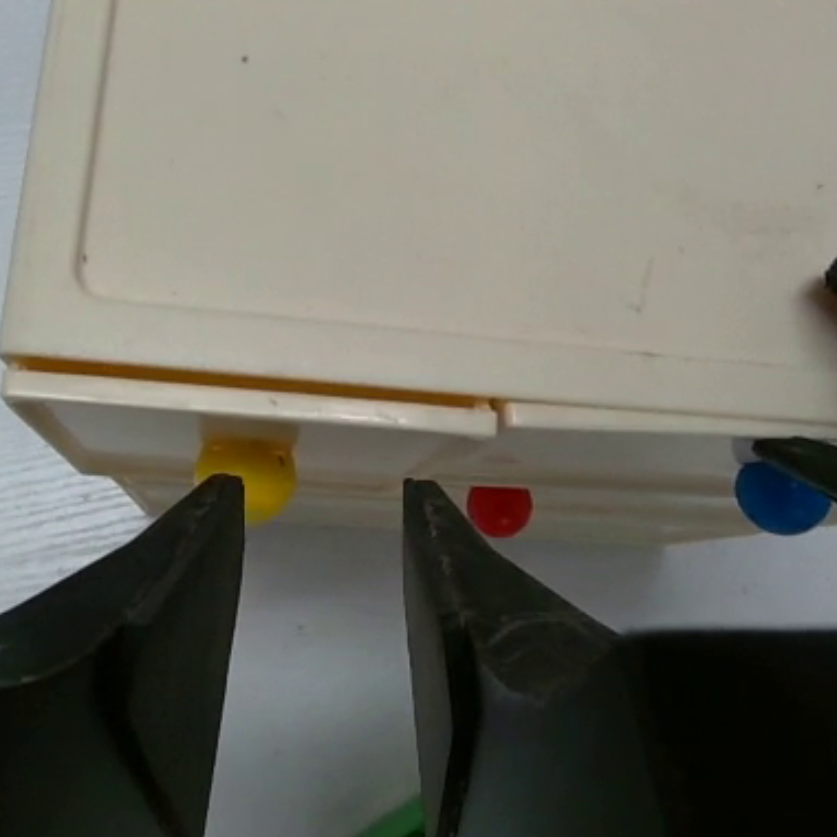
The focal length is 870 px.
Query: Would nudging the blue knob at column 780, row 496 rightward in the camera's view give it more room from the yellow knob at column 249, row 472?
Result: yes
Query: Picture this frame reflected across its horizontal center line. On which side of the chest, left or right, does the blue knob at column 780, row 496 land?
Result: right
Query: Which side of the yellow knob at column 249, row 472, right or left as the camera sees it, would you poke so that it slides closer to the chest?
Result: left
